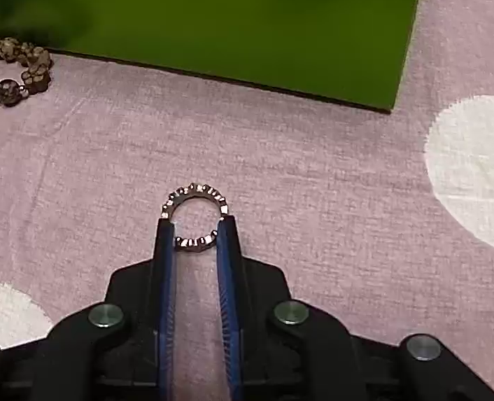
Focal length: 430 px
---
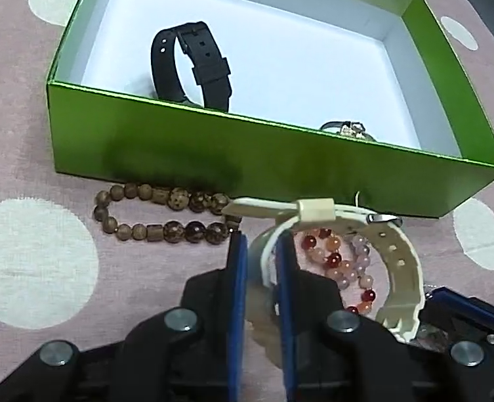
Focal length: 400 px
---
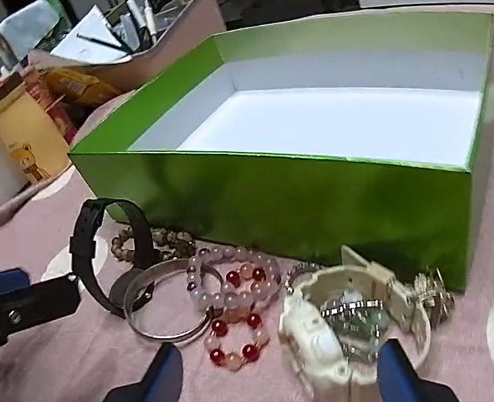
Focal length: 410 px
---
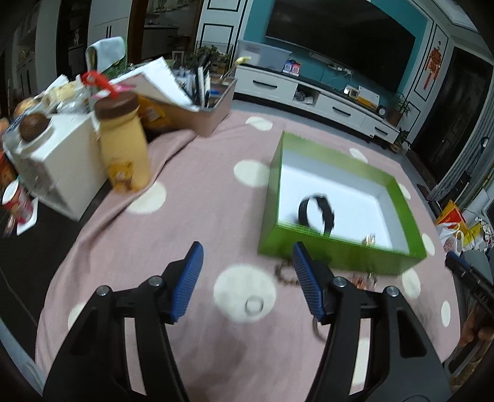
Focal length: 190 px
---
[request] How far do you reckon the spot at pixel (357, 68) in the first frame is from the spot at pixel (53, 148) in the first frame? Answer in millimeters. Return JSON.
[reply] {"value_mm": 119}
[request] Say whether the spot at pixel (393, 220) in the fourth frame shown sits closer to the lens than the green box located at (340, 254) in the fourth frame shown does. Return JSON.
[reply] {"value": false}
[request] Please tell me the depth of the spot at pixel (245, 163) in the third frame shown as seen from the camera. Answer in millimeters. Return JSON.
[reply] {"value_mm": 190}
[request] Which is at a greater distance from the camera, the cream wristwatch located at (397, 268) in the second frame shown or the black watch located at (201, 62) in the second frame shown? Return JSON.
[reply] {"value": "black watch"}
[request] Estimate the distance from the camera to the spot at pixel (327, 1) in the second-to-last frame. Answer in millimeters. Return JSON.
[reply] {"value_mm": 1667}
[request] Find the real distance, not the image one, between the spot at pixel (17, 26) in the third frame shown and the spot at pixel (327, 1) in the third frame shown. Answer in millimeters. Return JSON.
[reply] {"value_mm": 1448}
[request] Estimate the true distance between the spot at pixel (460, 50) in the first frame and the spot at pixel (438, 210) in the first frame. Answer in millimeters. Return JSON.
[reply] {"value_mm": 82}
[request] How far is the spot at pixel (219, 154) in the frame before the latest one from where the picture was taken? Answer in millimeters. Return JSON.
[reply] {"value_mm": 195}
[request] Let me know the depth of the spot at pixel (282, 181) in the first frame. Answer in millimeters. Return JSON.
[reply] {"value_mm": 145}
